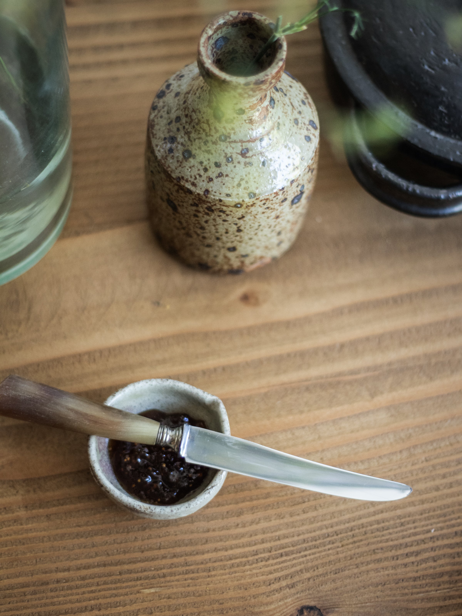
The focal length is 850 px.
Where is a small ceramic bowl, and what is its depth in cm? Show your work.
Pixel: (165, 403)
Opposite edges: (137, 514), (180, 382)
Apparent span = sqrt((180 - 137)^2 + (514 - 382)^2) = 139 px
True span ≈ 7.0 cm
Distance = focal length * true span / apparent span = 850 * 7.0 / 139 = 42.8 cm
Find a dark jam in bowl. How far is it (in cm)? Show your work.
Pixel: (156, 465)
Opposite edges: (110, 459), (208, 471)
Apparent span = sqrt((208 - 110)^2 + (471 - 459)^2) = 99 px
True span ≈ 4.9 cm
Distance = focal length * true span / apparent span = 850 * 4.9 / 99 = 42.1 cm
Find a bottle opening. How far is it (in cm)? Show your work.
Pixel: (241, 47)
Opposite edges: (208, 52), (276, 42)
Apparent span = sqrt((276 - 208)^2 + (52 - 42)^2) = 69 px
True span ≈ 3.3 cm
Distance = focal length * true span / apparent span = 850 * 3.3 / 69 = 40.7 cm
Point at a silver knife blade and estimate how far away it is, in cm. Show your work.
Pixel: (282, 467)
Opposite edges: (182, 441), (407, 494)
Apparent span = sqrt((407 - 182)^2 + (494 - 441)^2) = 231 px
True span ≈ 11.3 cm
Distance = focal length * true span / apparent span = 850 * 11.3 / 231 = 41.6 cm
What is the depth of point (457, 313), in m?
0.502
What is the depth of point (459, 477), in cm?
46.8
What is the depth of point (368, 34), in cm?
45.3
